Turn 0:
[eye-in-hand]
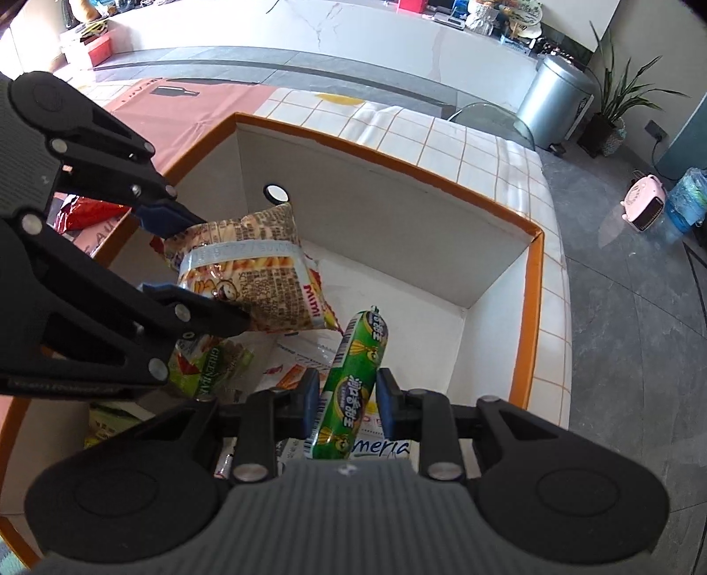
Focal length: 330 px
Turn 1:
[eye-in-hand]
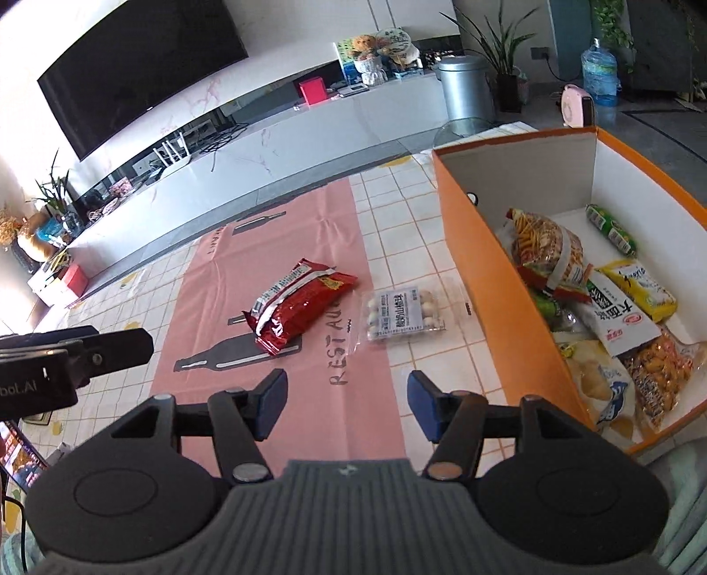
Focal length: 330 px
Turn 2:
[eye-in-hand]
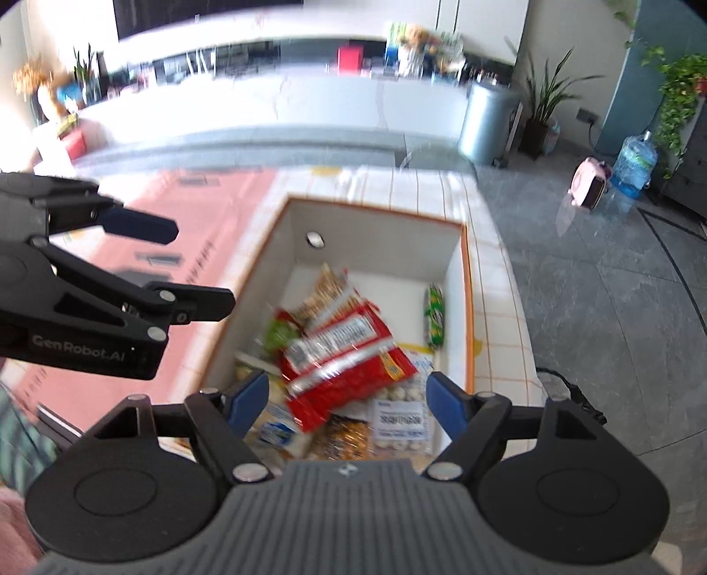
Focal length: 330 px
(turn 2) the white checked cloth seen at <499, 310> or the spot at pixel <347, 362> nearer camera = the spot at pixel <347, 362>
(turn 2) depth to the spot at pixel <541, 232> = 1167 millimeters
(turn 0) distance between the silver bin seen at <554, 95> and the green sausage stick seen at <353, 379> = 1427 millimeters
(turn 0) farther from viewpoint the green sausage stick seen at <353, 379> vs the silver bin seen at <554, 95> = the silver bin
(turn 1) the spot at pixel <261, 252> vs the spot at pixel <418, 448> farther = the spot at pixel <261, 252>
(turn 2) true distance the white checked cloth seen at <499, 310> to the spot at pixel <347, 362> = 240 millimeters
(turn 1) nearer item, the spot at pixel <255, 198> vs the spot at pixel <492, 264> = the spot at pixel <492, 264>
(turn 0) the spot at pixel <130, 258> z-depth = 154 millimeters
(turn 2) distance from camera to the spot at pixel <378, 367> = 293 millimeters
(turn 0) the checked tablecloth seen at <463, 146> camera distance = 360 millimeters
